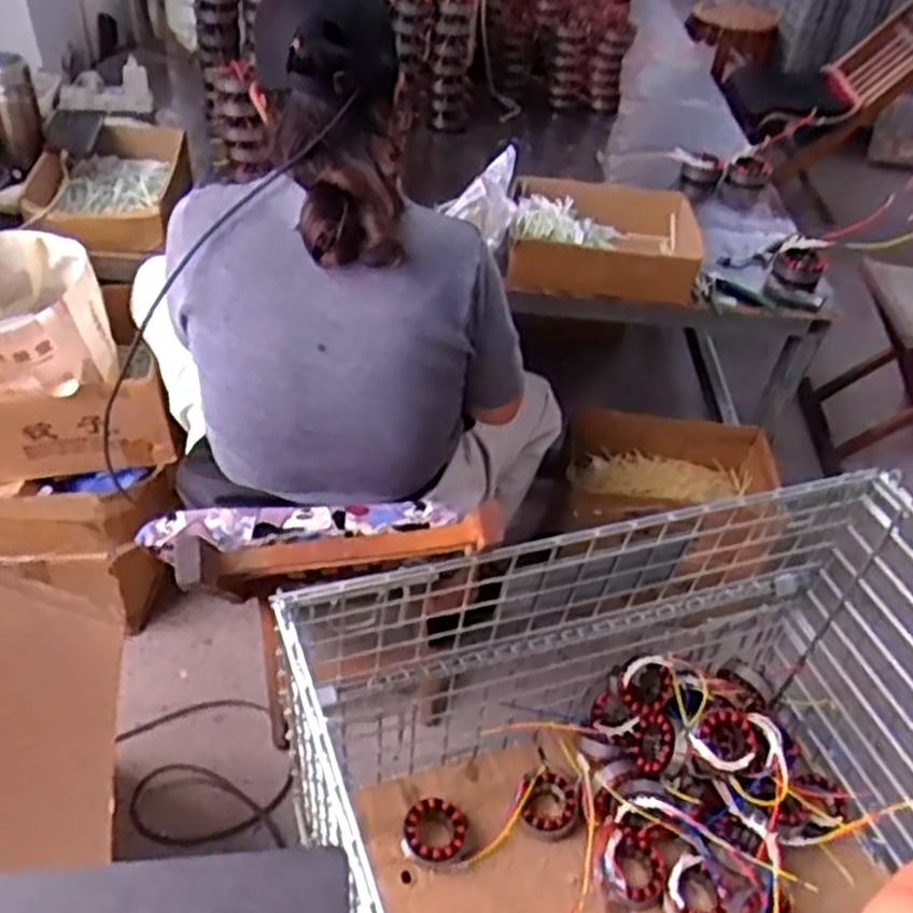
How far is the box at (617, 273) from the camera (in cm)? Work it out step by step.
Endpoints: (513, 243), (702, 262)
Real size ≈ 32.7 cm
Size in pixels = √((702 − 513)² + (262 − 243)²) = 190 px
Focal length ≈ 850 px
Distance = focal length × real size / size in pixels = 850 × 32.7 / 190 = 146.3 cm
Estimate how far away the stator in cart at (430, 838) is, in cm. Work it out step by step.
Endpoints: (402, 828), (469, 828)
Real size ≈ 9.5 cm
Size in pixels = 469 − 402 = 67 px
Distance = focal length × real size / size in pixels = 850 × 9.5 / 67 = 120.5 cm
